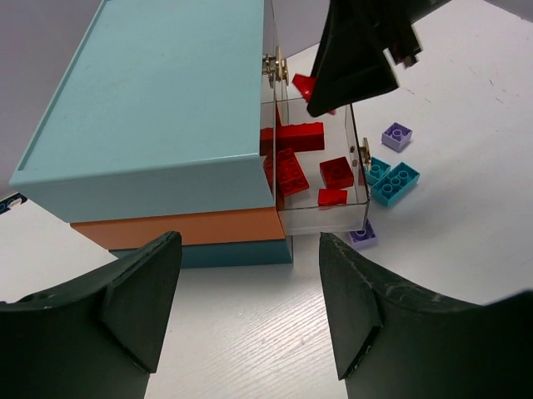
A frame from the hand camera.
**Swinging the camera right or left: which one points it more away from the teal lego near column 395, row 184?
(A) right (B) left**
B

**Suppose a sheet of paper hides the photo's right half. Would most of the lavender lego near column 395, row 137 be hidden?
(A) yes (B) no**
A

